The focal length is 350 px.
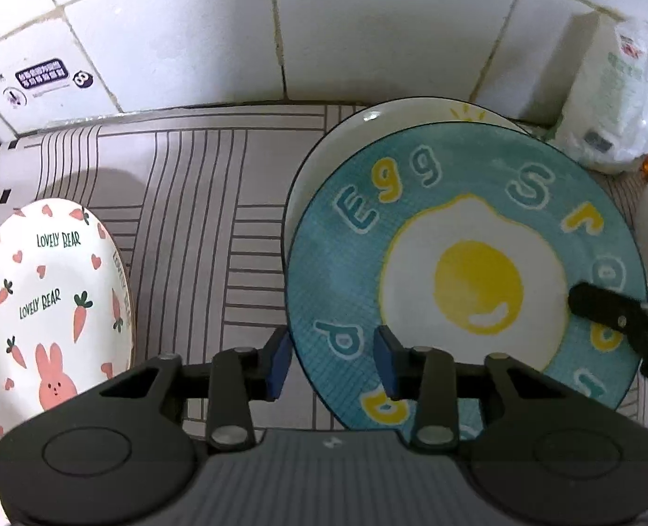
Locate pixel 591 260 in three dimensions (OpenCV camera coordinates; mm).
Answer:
(153, 0, 158)

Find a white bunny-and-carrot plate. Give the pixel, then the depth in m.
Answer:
(45, 300), 0.200 m

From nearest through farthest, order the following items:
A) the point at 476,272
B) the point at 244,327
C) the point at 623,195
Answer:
the point at 476,272 < the point at 244,327 < the point at 623,195

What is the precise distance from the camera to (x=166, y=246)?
21.6 cm

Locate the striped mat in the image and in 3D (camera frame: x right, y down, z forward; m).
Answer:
[195, 188], at (-0.089, -0.051, 0.228)

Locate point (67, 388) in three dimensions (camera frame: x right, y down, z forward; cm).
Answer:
(-17.6, 8.8, 18.2)

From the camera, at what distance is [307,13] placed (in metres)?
0.179

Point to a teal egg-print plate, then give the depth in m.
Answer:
(466, 263), 0.178 m

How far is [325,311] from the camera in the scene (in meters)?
0.158

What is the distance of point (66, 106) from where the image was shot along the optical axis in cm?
23.0

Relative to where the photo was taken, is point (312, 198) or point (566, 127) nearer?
point (312, 198)

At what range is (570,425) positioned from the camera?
54 mm

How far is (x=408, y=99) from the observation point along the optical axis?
19.8 cm

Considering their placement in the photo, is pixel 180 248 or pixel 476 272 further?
pixel 180 248

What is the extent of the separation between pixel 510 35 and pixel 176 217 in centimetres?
26.3

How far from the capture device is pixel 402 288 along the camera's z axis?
0.574 ft

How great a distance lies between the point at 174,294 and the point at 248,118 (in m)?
0.138

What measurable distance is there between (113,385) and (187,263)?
0.147 meters

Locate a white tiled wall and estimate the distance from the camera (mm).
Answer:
(326,24), 188 mm

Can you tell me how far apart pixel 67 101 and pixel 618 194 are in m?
0.502

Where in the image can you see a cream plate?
(350, 141)

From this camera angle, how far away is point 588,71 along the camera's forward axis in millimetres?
167
